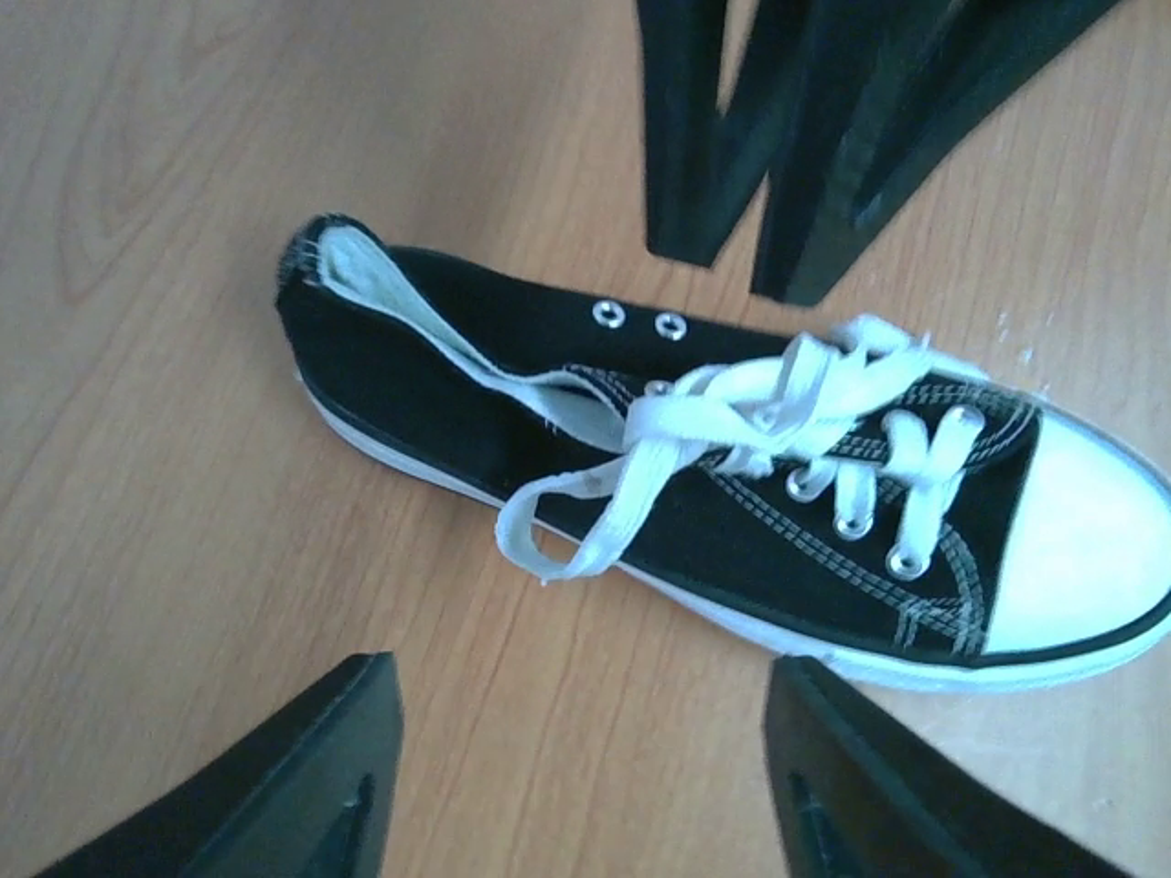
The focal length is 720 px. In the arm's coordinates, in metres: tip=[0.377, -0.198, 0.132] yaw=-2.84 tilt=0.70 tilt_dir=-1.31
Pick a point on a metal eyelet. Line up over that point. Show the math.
Metal eyelet: pixel (608, 311)
Where the gripper would land: (573, 666)
Error right in the image ≈ 0.009 m
Error up in the image ≈ 0.096 m
Image right, in the arm's axes = (cos(yaw), sin(yaw)) = (cos(-2.84), sin(-2.84)) = (-0.955, -0.297)
Image up, in the arm's axes = (-sin(yaw), cos(yaw)) = (0.297, -0.955)
Move = error right · image right + error up · image up = 0.009 · (-0.955, -0.297) + 0.096 · (0.297, -0.955) = (0.020, -0.094) m
New position = tip + move = (0.377, -0.198) + (0.020, -0.094) = (0.397, -0.292) m
Distance to move = √(0.020² + (-0.094)²) = 0.096 m
Lined up to begin with (within 0.02 m)? 0.096 ≥ 0.02, so no
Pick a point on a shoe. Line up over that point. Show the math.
Shoe: pixel (880, 513)
Where the gripper would land: (573, 666)
Error right in the image ≈ 0.080 m
Error up in the image ≈ 0.040 m
Image right, in the arm's axes = (cos(yaw), sin(yaw)) = (cos(-2.84), sin(-2.84)) = (-0.955, -0.297)
Image up, in the arm's axes = (-sin(yaw), cos(yaw)) = (0.297, -0.955)
Move = error right · image right + error up · image up = 0.080 · (-0.955, -0.297) + 0.040 · (0.297, -0.955) = (-0.065, -0.062) m
New position = tip + move = (0.377, -0.198) + (-0.065, -0.062) = (0.312, -0.260) m
Distance to move = √((-0.065)² + (-0.062)²) = 0.090 m
Lined up to begin with (within 0.02 m)? 0.090 ≥ 0.02, so no
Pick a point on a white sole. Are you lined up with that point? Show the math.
White sole: pixel (864, 666)
Where the gripper would land: (573, 666)
Error right in the image ≈ 0.077 m
Error up in the image ≈ 0.000 m
Image right, in the arm's axes = (cos(yaw), sin(yaw)) = (cos(-2.84), sin(-2.84)) = (-0.955, -0.297)
Image up, in the arm's axes = (-sin(yaw), cos(yaw)) = (0.297, -0.955)
Move = error right · image right + error up · image up = 0.077 · (-0.955, -0.297) + 0.000 · (0.297, -0.955) = (-0.074, -0.023) m
New position = tip + move = (0.377, -0.198) + (-0.074, -0.023) = (0.303, -0.221) m
Distance to move = √((-0.074)² + (-0.023)²) = 0.077 m
Lined up (within 0.02 m)? 0.077 ≥ 0.02, so no
